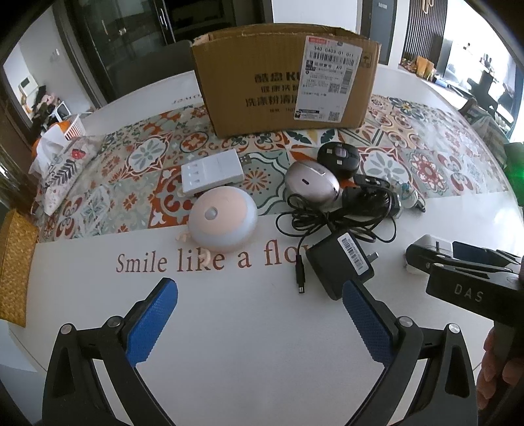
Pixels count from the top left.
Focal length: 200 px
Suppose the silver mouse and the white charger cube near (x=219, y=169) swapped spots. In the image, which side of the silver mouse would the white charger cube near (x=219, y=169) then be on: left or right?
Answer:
right
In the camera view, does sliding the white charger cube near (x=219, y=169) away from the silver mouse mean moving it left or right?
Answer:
left
